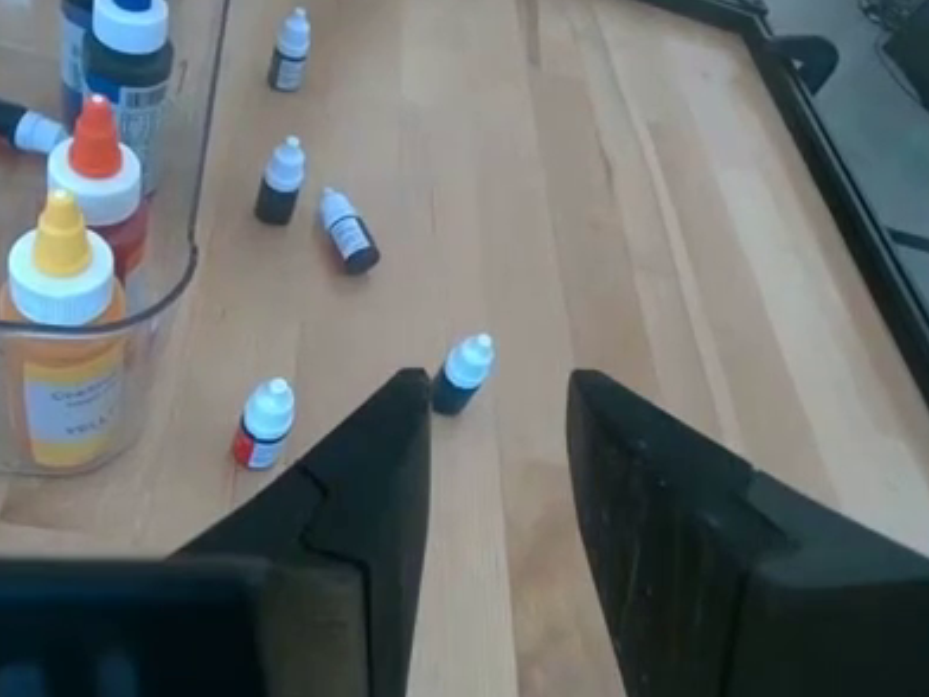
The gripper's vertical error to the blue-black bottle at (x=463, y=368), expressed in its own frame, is 9 centimetres down.
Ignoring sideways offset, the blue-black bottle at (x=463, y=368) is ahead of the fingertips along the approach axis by 19 centimetres.
